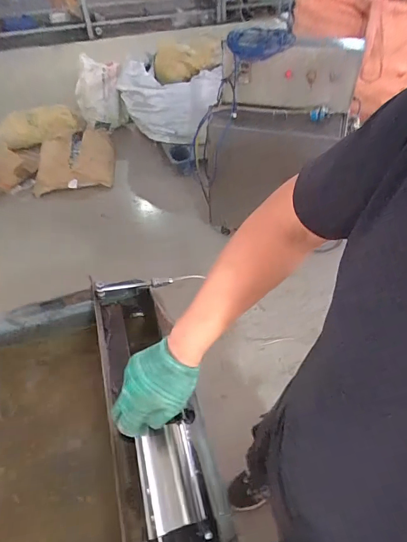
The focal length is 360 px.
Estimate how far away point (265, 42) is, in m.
1.554
